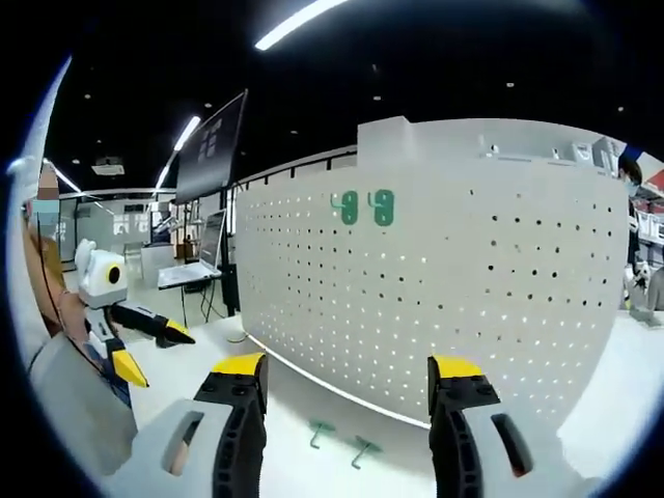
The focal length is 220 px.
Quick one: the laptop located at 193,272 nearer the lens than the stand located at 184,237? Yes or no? Yes
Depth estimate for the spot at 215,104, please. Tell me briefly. Approximately 2.01 metres.
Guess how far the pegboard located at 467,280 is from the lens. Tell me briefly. Its depth is about 0.21 metres.
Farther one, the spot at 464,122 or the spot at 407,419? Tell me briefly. The spot at 464,122 is the more distant one.
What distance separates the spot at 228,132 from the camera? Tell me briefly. 0.58 metres or so.
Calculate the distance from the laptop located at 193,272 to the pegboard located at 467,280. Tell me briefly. It comes to 0.92 metres.
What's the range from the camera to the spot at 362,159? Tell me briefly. It's roughly 2.81 metres from the lens.
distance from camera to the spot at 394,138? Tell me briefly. The depth is 2.53 metres.
